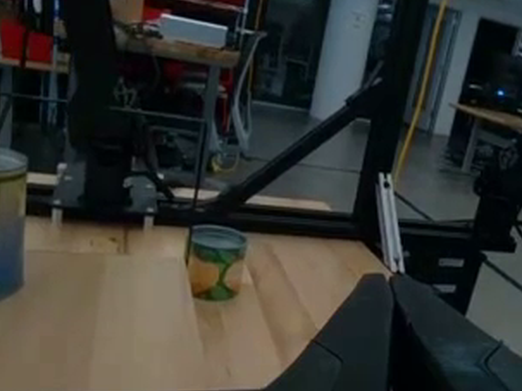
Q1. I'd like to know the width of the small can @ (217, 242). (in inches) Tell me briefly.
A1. I'd put it at 2.2 inches.

